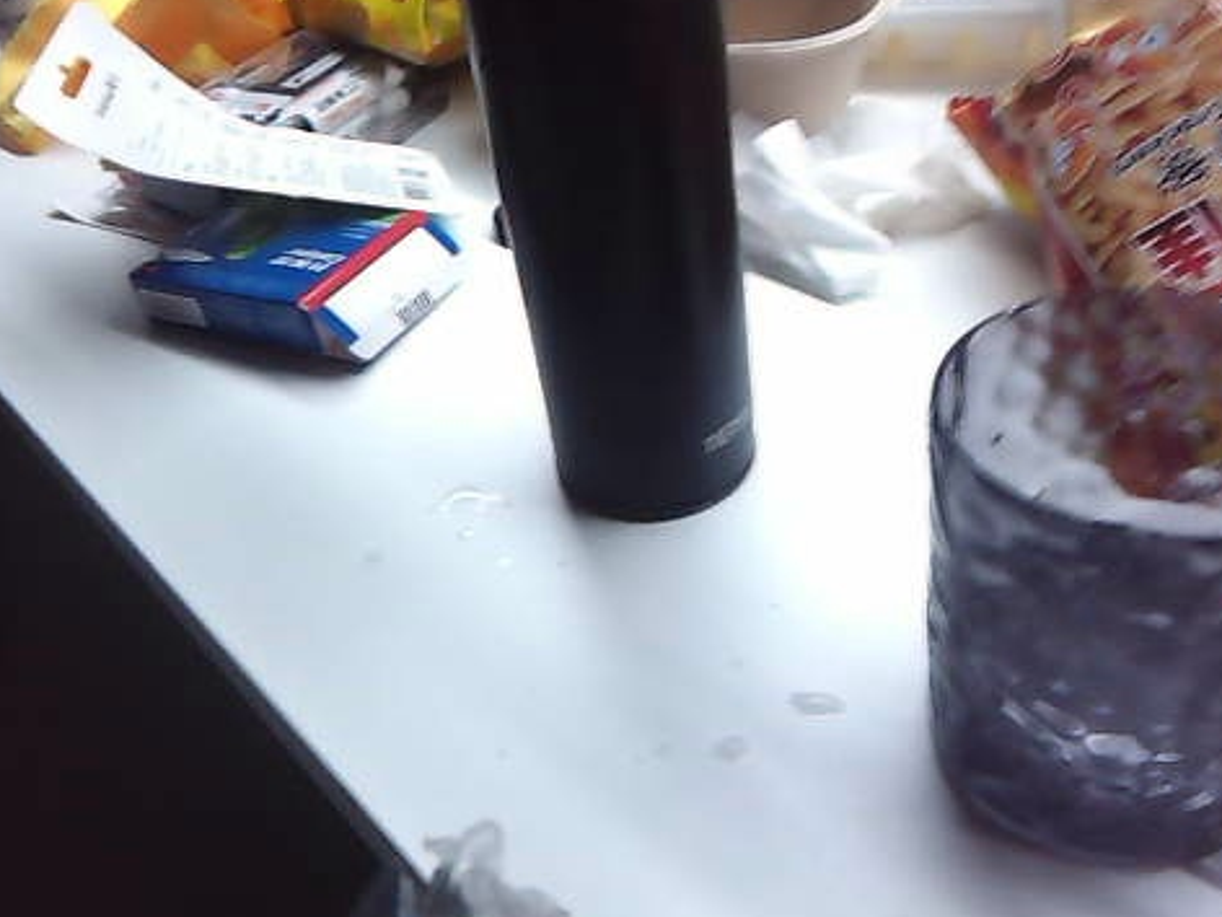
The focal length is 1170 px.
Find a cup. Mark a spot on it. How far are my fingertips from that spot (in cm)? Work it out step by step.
Where the fingertips would meet: at (420, 872), depth ≈ 9.6 cm
Cup: at (1140, 444), depth ≈ 26.3 cm
Ahead = object depth − fingertip depth = 26.3 − 9.6 = 16.7 cm
Right of the fingertips ≈ 14.4 cm
Down from the fingertips ≈ -3.0 cm
Distance = √(ahead² + right² + down²) = √(16.7² + 14.4² + (-3.0)²) = 22.3 cm
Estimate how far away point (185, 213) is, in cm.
57.6
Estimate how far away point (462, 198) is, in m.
0.55
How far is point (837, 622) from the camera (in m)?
0.31
